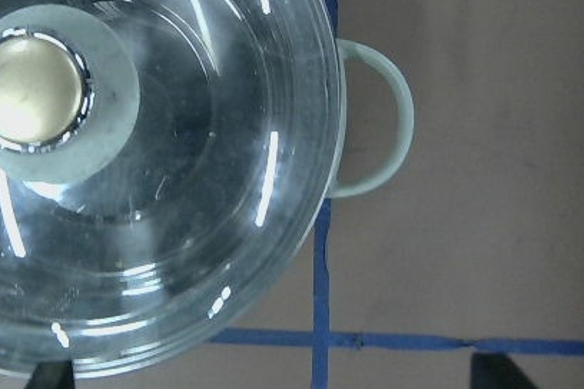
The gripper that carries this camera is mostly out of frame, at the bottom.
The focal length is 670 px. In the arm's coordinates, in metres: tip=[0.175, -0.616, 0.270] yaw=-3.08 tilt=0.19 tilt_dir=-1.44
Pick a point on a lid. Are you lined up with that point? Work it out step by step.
Lid: at (65, 85)
Where the gripper would land: (251, 285)
Error right in the image ≈ -0.066 m
Error up in the image ≈ 0.082 m
Image right, in the arm's axes = (cos(yaw), sin(yaw)) = (cos(-3.08), sin(-3.08)) = (-0.998, -0.062)
Image up, in the arm's axes = (-sin(yaw), cos(yaw)) = (0.062, -0.998)
Move = error right × image right + error up × image up = -0.066 × (-0.998, -0.062) + 0.082 × (0.062, -0.998) = (0.071, -0.078) m
Target = tip + move = (0.175, -0.616) + (0.071, -0.078) = (0.246, -0.694) m
Distance to move = √(0.071² + (-0.078)²) = 0.105 m
Lined up (within 0.02 m)? 0.105 ≥ 0.02, so no
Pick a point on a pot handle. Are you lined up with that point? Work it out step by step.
Pot handle: at (351, 52)
Where the gripper would land: (251, 285)
Error right in the image ≈ 0.051 m
Error up in the image ≈ 0.108 m
Image right, in the arm's axes = (cos(yaw), sin(yaw)) = (cos(-3.08), sin(-3.08)) = (-0.998, -0.062)
Image up, in the arm's axes = (-sin(yaw), cos(yaw)) = (0.062, -0.998)
Move = error right × image right + error up × image up = 0.051 × (-0.998, -0.062) + 0.108 × (0.062, -0.998) = (-0.044, -0.111) m
Target = tip + move = (0.175, -0.616) + (-0.044, -0.111) = (0.131, -0.727) m
Distance to move = √((-0.044)² + (-0.111)²) = 0.119 m
Lined up (within 0.02 m)? 0.119 ≥ 0.02, so no
